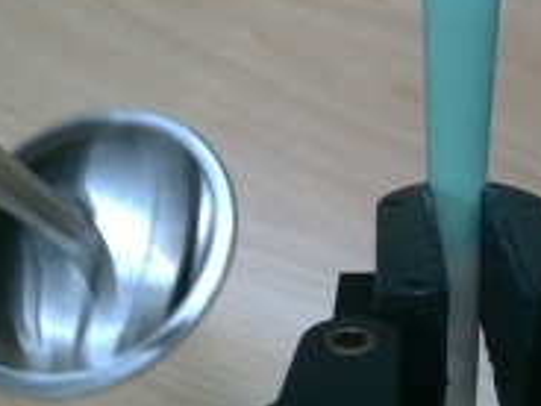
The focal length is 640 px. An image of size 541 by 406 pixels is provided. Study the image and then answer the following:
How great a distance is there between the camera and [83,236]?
33.2cm

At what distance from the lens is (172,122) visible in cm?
34.9

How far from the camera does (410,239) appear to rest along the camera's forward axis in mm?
86

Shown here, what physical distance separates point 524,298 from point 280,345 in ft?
0.719

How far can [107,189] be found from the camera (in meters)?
0.343

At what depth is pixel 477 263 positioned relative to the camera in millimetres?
102

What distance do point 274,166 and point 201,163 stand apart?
37 millimetres

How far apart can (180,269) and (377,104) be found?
12.6 centimetres

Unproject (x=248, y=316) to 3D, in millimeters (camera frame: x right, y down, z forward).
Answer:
(-9, 51, 294)

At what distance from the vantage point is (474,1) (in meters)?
0.078

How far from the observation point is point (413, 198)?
0.322 ft

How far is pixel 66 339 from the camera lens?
312 millimetres

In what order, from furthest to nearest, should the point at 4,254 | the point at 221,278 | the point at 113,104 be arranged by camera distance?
1. the point at 113,104
2. the point at 4,254
3. the point at 221,278

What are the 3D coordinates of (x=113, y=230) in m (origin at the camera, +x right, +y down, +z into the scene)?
(-0.074, 0.013, 0.331)

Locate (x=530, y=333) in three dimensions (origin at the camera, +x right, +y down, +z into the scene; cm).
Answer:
(3.1, 1.6, 7.2)

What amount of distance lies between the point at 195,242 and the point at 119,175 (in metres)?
0.060

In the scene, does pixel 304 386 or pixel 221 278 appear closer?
pixel 304 386

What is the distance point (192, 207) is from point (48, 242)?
73 mm

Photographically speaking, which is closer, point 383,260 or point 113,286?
point 383,260

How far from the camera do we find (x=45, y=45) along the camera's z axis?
1.323ft

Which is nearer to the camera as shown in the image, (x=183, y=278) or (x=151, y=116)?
(x=183, y=278)

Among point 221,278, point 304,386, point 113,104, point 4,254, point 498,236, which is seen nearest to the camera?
point 304,386

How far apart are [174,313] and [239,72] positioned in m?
0.135
